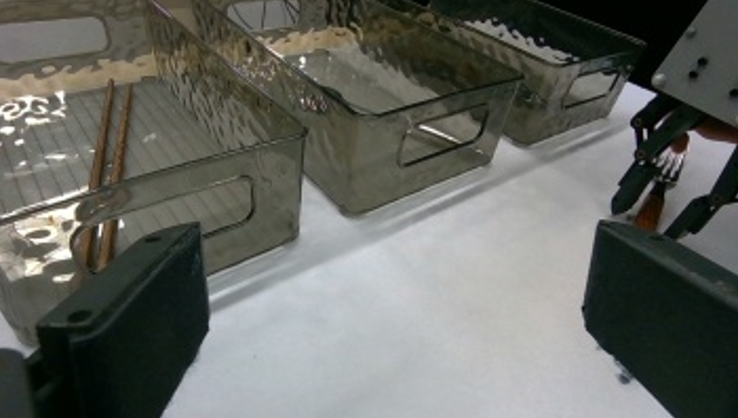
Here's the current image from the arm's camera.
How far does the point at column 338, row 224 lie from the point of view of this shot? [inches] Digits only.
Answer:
12
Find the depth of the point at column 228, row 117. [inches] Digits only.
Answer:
12
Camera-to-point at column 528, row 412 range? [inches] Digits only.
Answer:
8
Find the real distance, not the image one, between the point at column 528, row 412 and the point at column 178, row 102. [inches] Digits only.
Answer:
14
